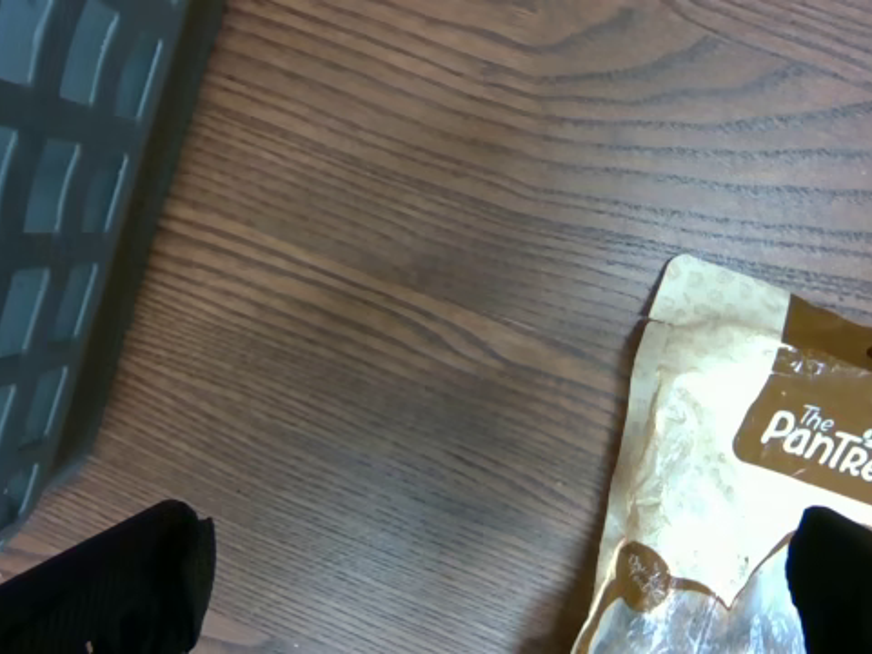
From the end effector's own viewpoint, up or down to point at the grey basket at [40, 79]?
up
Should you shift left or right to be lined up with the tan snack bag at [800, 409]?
right
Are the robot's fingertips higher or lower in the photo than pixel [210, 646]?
higher
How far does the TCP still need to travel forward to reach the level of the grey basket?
8 cm
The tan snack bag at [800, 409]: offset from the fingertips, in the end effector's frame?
11 cm to the right, 4 cm down and 10 cm forward
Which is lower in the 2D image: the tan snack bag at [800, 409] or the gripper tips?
the gripper tips
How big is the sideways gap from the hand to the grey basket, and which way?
11 cm to the left
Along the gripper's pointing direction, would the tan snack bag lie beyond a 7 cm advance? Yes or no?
yes
